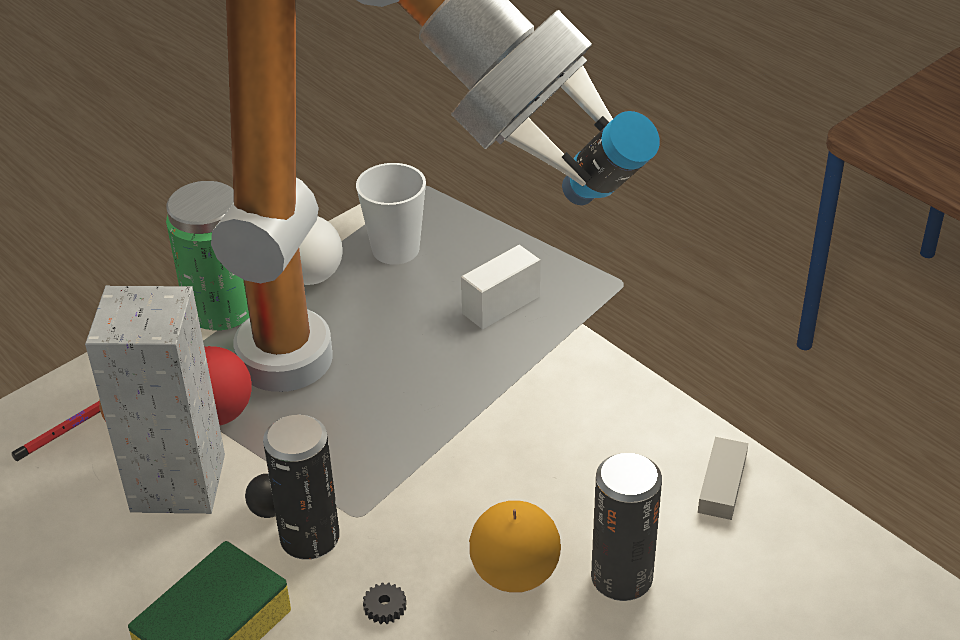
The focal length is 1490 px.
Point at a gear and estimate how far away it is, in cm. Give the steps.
Position in the image: (387, 609)
Edges: (363, 606), (405, 600)
Apparent size = sqrt((405 - 363)^2 + (606 - 600)^2) = 42 px
True size: about 3.6 cm
Distance from the camera = focal length * true size / apparent size = 1490 * 3.6 / 42 = 127.7 cm
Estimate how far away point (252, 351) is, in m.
1.454
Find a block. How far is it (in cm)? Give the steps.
Position in the image: (500, 286)
Edges: (462, 308), (539, 265)
Apparent size = sqrt((539 - 462)^2 + (308 - 265)^2) = 88 px
True size: about 9.1 cm
Distance from the camera = focal length * true size / apparent size = 1490 * 9.1 / 88 = 154.1 cm
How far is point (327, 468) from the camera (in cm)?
124.8
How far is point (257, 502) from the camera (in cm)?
131.6
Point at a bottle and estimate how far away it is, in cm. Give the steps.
Position in the image: (613, 157)
Edges: (590, 141), (627, 178)
Apparent size = sqrt((627 - 590)^2 + (178 - 141)^2) = 52 px
True size: about 4.2 cm
Distance from the camera = focal length * true size / apparent size = 1490 * 4.2 / 52 = 120.3 cm
